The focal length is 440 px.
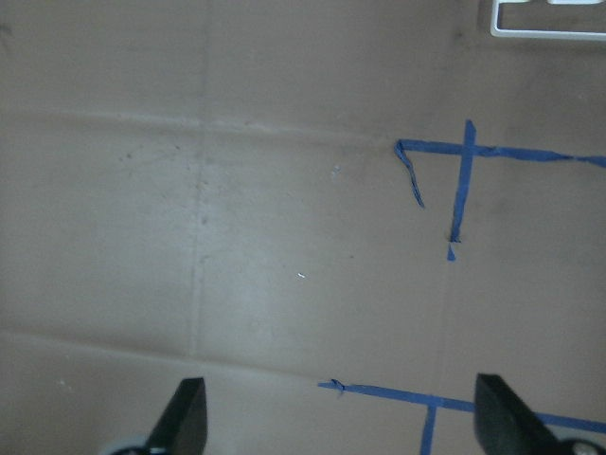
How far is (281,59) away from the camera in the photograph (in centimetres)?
41.4

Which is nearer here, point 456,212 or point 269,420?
point 456,212

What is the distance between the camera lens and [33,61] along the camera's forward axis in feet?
1.48

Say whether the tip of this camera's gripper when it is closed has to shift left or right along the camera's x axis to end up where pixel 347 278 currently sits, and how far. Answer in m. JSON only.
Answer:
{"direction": "right", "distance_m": 0.029}

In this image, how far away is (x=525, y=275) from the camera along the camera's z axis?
40.3cm

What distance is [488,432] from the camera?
0.14m

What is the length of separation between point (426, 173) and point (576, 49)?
0.530 feet

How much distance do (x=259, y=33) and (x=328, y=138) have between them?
0.12 meters

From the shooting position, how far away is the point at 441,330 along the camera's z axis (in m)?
0.42

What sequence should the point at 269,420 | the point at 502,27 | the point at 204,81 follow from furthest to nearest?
the point at 269,420, the point at 204,81, the point at 502,27

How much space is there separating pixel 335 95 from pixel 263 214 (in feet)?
0.43

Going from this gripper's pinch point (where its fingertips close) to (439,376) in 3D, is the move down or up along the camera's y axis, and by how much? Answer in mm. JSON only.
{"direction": "down", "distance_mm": 86}

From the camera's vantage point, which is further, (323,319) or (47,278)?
(47,278)

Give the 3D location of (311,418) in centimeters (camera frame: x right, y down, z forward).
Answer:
(0.6, 19.5, 45.1)

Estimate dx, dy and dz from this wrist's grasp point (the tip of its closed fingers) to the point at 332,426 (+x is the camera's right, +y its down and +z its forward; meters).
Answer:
(0.017, 0.144, 0.288)

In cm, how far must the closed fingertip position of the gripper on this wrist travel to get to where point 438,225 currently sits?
28.0

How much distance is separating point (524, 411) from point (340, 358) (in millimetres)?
332

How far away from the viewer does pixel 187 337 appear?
0.46m

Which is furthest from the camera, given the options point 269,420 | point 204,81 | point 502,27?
point 269,420

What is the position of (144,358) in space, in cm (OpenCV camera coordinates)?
(-17.2, 14.1, 47.3)

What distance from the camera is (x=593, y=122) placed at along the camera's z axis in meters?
0.38

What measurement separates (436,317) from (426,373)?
0.06 m

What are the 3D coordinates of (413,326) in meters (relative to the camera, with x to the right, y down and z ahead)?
(0.104, 0.095, 0.424)

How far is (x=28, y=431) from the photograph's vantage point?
0.51 metres

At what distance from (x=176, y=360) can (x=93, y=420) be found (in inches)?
5.05

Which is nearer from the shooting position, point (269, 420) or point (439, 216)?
point (439, 216)

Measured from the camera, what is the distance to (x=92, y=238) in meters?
0.47
